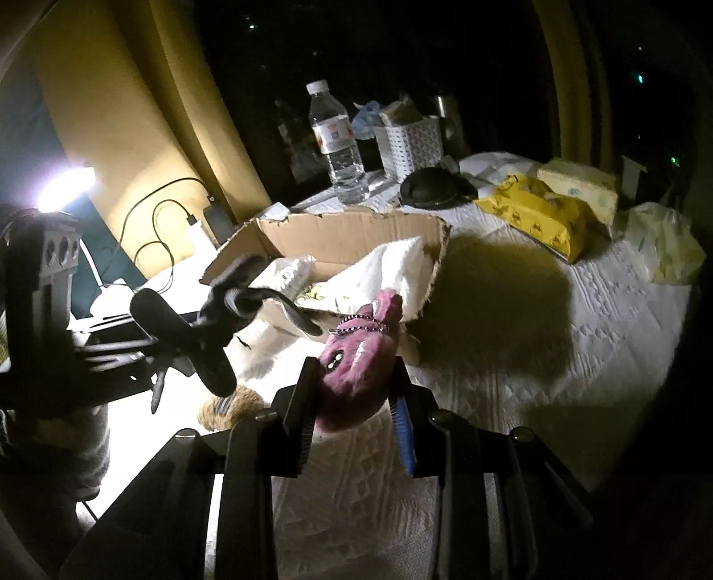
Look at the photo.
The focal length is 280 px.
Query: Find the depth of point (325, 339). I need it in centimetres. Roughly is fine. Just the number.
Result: 25
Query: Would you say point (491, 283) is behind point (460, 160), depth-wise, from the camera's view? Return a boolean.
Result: false
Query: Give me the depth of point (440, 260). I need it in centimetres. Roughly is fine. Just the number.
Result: 20
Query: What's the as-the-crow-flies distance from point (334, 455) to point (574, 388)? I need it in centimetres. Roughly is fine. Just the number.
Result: 20
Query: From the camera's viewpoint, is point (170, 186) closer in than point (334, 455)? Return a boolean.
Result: false
